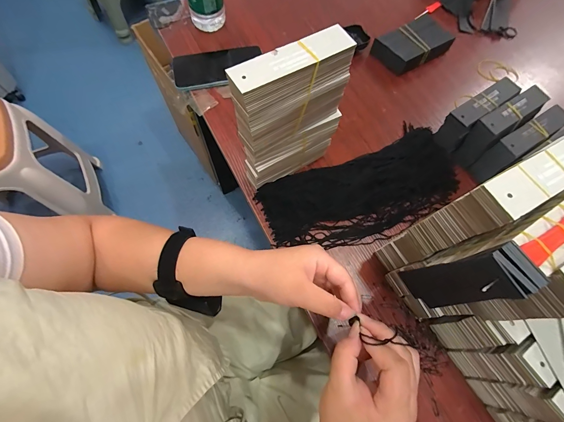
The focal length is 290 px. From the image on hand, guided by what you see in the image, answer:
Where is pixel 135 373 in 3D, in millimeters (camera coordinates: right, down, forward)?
(-106, 118, 211)

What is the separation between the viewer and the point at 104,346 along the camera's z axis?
20.5 cm

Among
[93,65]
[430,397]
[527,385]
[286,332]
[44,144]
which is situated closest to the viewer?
[527,385]

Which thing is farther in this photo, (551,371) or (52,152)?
(52,152)

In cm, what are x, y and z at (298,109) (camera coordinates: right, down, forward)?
(1.7, -10.9, 31.1)

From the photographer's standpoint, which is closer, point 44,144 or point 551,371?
point 551,371

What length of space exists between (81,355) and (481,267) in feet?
0.900

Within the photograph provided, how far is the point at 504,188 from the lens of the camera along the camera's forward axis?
0.704ft

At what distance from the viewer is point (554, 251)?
200 mm

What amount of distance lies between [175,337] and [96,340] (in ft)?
0.276

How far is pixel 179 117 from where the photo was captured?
122.5 cm

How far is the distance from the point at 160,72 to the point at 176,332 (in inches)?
33.31

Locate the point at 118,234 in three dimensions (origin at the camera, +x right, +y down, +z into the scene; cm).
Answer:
(-18.6, 2.7, 33.1)

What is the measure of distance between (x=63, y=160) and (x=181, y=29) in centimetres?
95.6

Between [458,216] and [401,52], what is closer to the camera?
[458,216]

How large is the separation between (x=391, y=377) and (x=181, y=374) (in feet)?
0.569

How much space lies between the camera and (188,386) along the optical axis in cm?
24.5

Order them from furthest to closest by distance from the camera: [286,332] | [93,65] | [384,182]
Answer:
[93,65] → [286,332] → [384,182]

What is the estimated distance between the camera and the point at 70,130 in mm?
1501

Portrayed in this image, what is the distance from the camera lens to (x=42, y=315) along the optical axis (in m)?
0.192

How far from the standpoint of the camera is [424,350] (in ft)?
1.207

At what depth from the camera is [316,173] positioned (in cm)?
43.5

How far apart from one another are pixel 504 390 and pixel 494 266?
223mm
